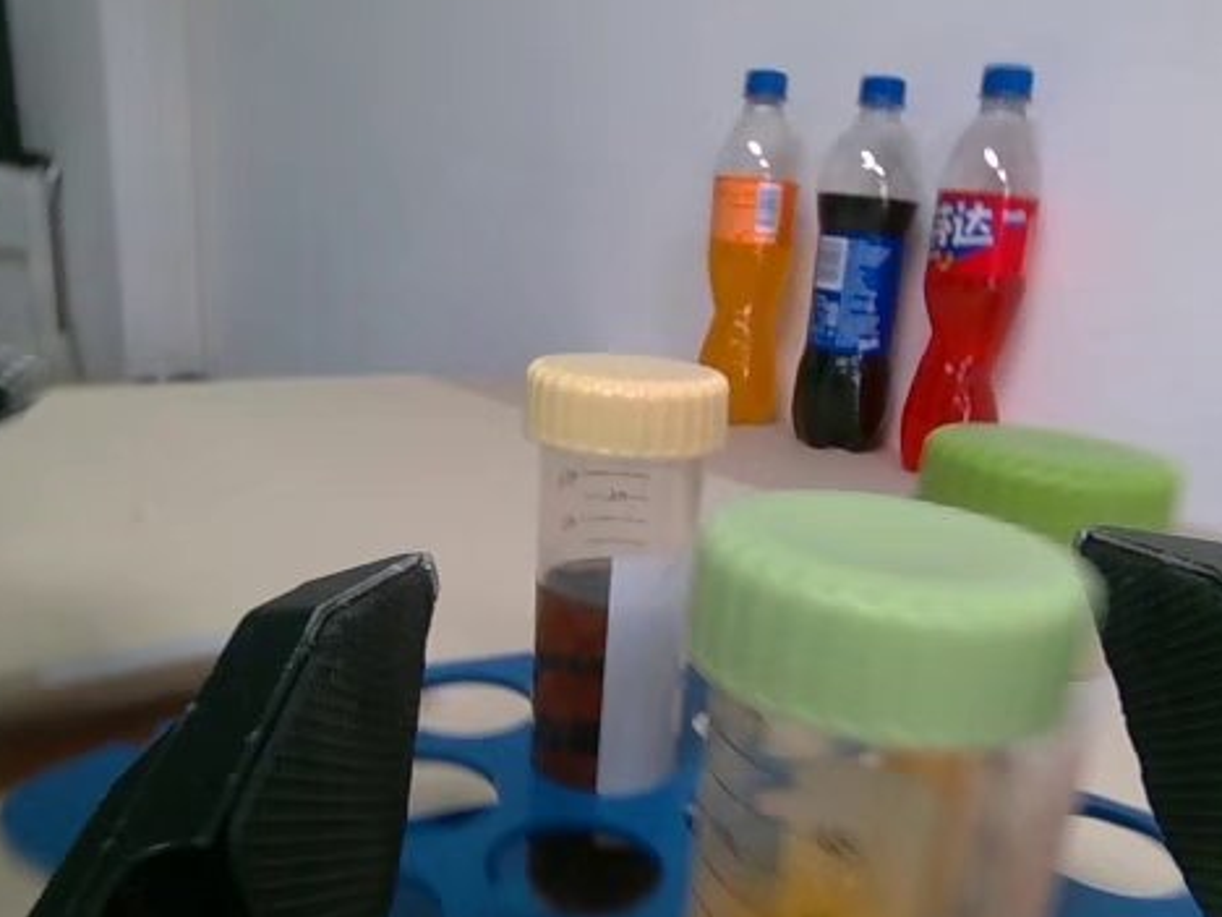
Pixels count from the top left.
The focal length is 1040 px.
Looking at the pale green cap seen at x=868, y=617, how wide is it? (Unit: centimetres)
About 3.2 cm
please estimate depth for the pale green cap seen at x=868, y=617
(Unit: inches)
About 3.1 in
